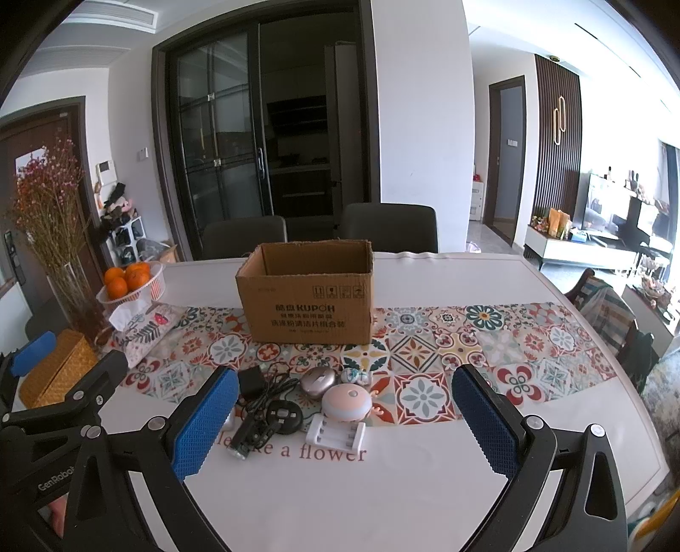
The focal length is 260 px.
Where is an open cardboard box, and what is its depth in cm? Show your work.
Location: (307, 306)
Opposite edges: (238, 292), (373, 292)
Apparent span = 373 − 238 = 135 px
True span ≈ 22.7 cm
Distance from the camera = focal length × true span ÷ apparent span = 260 × 22.7 ÷ 135 = 43.7 cm
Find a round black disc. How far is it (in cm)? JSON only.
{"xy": [284, 414], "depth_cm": 33.3}
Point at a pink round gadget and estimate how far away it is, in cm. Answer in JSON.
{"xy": [347, 404], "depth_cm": 33.7}
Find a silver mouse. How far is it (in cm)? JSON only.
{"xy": [319, 381], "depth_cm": 38.0}
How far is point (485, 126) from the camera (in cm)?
267.0
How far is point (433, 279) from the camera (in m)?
0.677
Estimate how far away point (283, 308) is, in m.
0.436
